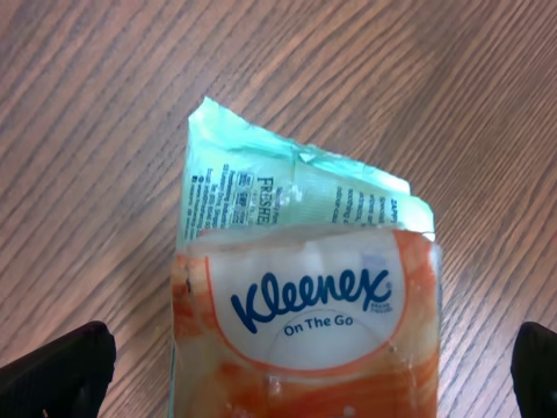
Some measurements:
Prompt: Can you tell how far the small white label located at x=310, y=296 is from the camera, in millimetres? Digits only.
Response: 72

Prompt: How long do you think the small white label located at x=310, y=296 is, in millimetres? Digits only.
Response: 36

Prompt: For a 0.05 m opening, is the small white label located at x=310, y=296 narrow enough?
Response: Yep

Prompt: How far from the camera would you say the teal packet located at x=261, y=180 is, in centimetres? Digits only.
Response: 10

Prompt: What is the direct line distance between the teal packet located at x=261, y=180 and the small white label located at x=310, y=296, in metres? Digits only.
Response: 0.04

